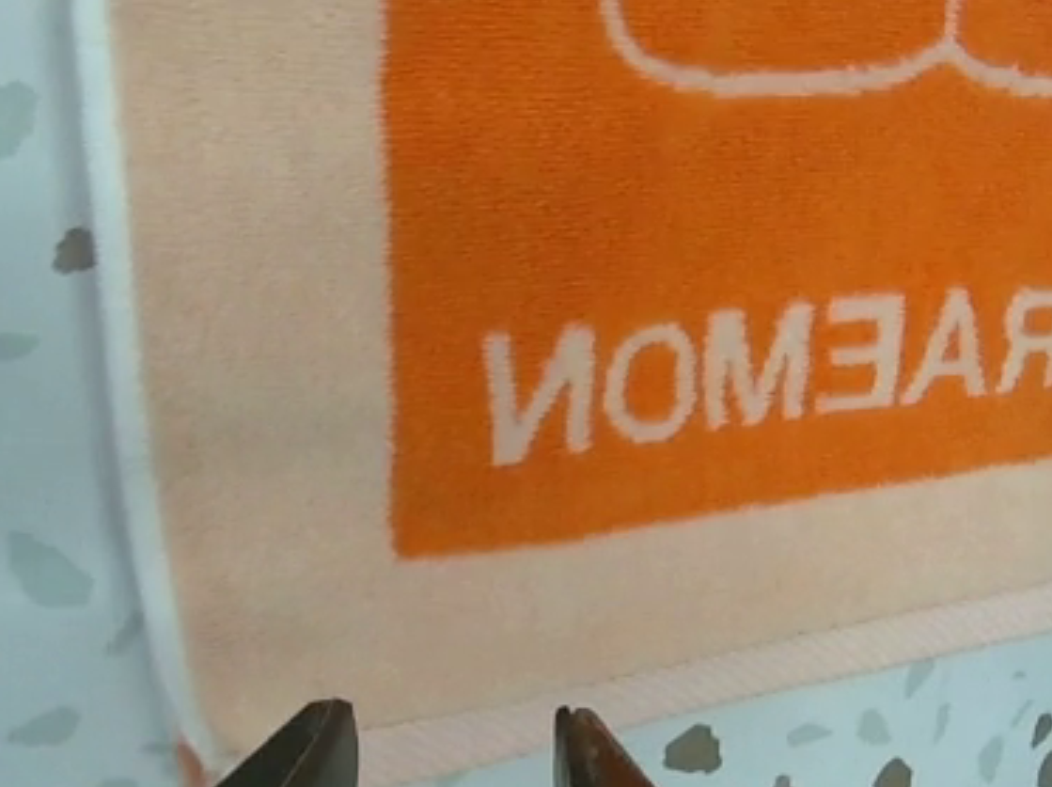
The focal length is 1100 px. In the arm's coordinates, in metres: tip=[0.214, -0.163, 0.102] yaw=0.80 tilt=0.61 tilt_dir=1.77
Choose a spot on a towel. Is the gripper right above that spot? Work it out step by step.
Towel: pixel (678, 280)
Where the gripper would land: (304, 520)
Offset right in the picture ~ 0.081 m
Offset up in the picture ~ 0.047 m
Picture right, in the arm's axes = (cos(yaw), sin(yaw)) = (cos(0.80), sin(0.80)) = (0.697, 0.717)
Picture up, in the arm's axes = (-sin(yaw), cos(yaw)) = (-0.717, 0.697)
Move = offset right * picture right + offset up * picture up = 0.081 * (0.697, 0.717) + 0.047 * (-0.717, 0.697) = (0.023, 0.091) m
New position = tip + move = (0.214, -0.163) + (0.023, 0.091) = (0.237, -0.072) m
Distance to move = sqrt(0.023**2 + 0.091**2) = 0.094 m
Lined up (within 0.02 m)? 0.094 >= 0.02, so no
